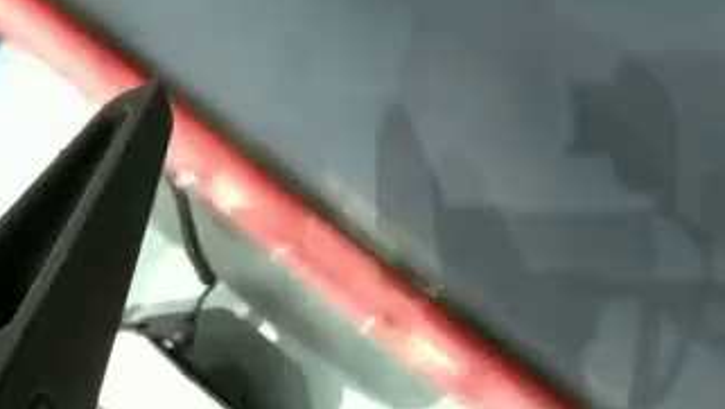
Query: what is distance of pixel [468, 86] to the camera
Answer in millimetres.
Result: around 267 millimetres
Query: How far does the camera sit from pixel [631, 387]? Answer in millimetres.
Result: around 252 millimetres
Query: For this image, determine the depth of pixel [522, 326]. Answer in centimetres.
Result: around 25.7 centimetres
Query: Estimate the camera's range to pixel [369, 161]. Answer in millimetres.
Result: around 266 millimetres
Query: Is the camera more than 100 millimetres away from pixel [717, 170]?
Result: yes
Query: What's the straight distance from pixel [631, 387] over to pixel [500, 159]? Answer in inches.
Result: around 3.5 inches
